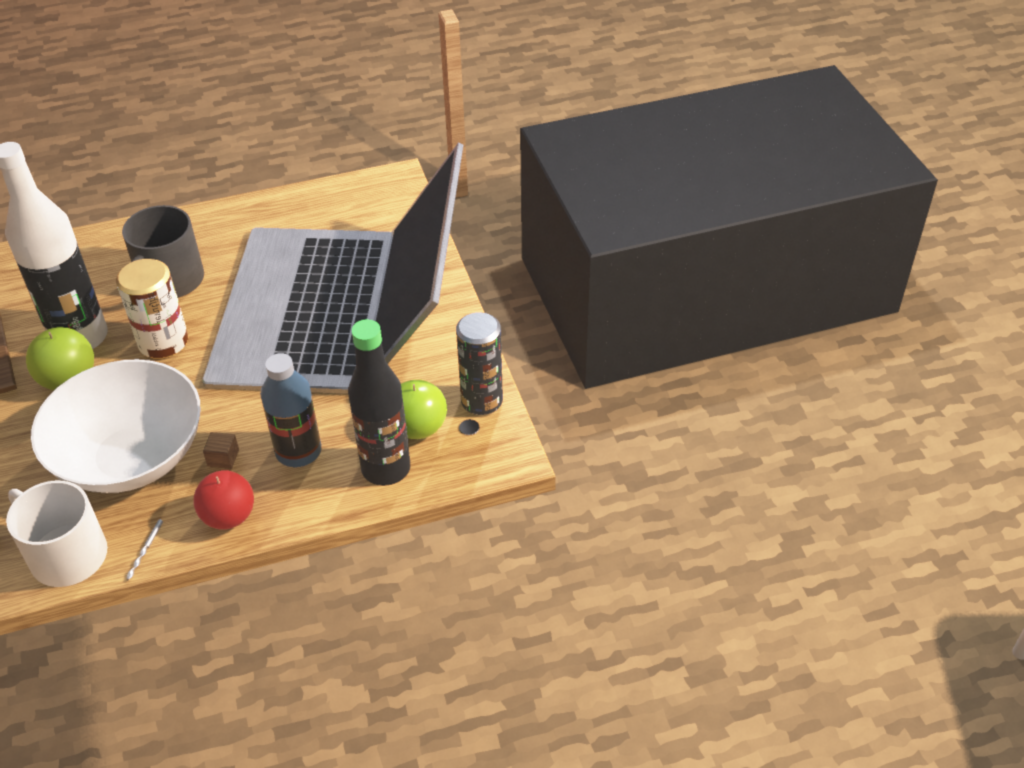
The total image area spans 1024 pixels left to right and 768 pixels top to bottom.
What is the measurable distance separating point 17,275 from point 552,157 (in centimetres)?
125.8

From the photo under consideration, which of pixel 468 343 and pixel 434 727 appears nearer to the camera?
pixel 468 343

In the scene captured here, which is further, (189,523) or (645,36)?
(645,36)

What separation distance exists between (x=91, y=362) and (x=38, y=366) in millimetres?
64

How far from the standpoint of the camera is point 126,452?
1492 millimetres

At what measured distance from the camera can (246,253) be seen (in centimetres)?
172.7

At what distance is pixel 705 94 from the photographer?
9.185 ft

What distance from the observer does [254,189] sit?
3.22 metres

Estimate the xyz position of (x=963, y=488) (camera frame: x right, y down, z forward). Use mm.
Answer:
(925, 214, 2512)

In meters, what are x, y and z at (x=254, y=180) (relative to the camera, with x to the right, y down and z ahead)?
(-0.682, -0.539, 3.247)

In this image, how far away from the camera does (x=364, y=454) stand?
1.42 m

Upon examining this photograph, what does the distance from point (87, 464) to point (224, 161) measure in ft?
6.48

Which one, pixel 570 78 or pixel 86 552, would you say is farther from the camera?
pixel 570 78

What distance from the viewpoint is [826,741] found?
214.0 centimetres

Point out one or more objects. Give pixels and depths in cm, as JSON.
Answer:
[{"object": "bowl", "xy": [117, 425], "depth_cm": 152.0}, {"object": "laptop", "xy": [332, 292], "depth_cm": 166.9}]

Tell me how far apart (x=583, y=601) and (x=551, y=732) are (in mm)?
278

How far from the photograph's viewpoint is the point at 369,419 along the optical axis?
136.9 centimetres

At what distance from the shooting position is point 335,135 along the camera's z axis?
132.97 inches
